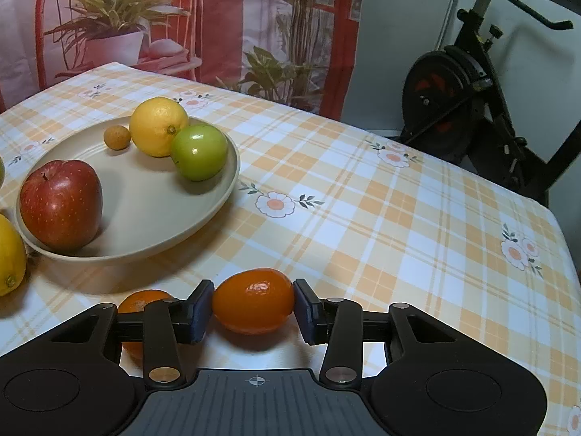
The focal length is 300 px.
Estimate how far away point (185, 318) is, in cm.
9.9
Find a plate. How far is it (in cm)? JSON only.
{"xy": [152, 208], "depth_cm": 22.5}
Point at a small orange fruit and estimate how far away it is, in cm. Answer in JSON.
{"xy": [254, 301], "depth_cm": 12.4}
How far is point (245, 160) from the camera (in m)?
0.285
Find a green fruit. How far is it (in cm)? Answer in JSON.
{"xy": [199, 148], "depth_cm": 22.4}
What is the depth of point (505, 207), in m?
0.257
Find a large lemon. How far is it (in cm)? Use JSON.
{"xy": [156, 121], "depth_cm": 23.8}
